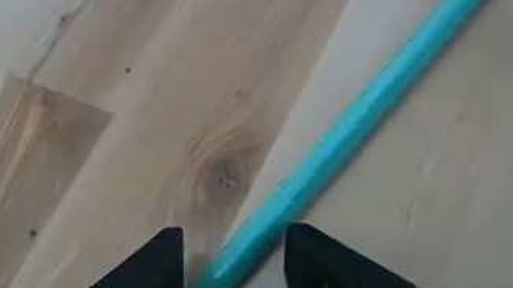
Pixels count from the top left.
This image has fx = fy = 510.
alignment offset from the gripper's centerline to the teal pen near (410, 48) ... right: 4.1cm; up: 4.0cm
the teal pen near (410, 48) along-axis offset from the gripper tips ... 2.5cm
